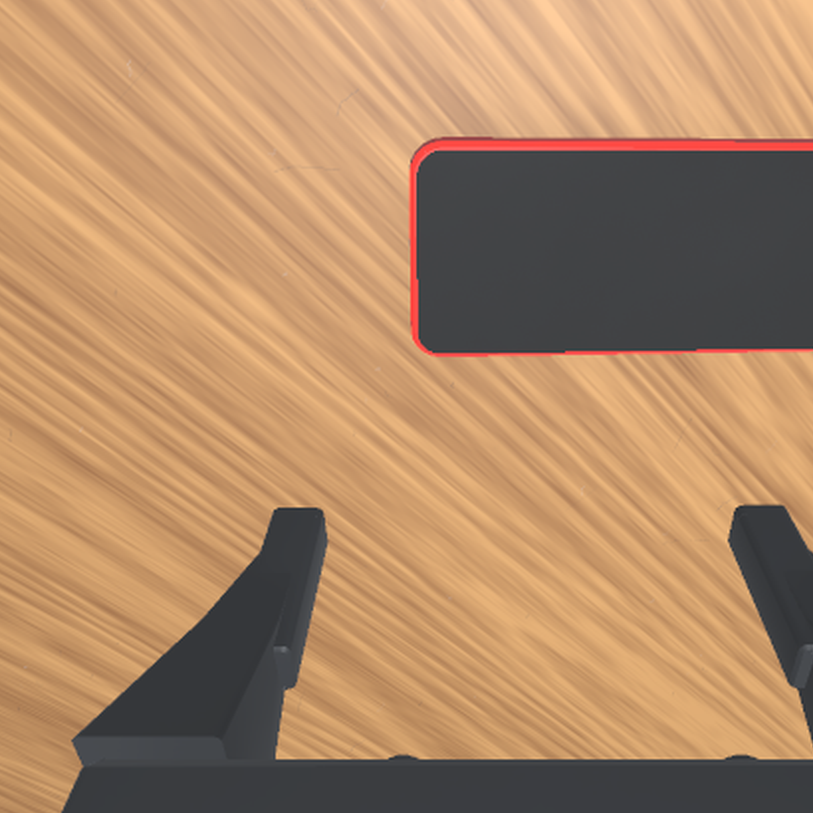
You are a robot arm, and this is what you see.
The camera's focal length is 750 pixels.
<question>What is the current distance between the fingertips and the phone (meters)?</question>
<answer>0.128 metres from the fingertips.</answer>
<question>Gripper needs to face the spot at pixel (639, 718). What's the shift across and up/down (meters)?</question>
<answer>Approximately 0.074 metres to the right and 0.240 metres down.</answer>
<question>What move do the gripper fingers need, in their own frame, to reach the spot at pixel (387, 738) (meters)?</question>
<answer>I'd say 0.046 metres to the left, 0.243 metres down and 0.117 metres forward.</answer>
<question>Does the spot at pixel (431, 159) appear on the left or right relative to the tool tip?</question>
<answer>Left!</answer>
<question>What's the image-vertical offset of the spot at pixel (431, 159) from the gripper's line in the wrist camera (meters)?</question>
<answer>Go 0.032 metres up.</answer>
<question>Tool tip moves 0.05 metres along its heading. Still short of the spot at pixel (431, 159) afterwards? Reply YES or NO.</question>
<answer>YES</answer>
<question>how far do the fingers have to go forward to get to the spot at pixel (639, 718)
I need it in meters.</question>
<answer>Around 0.126 metres to go.</answer>
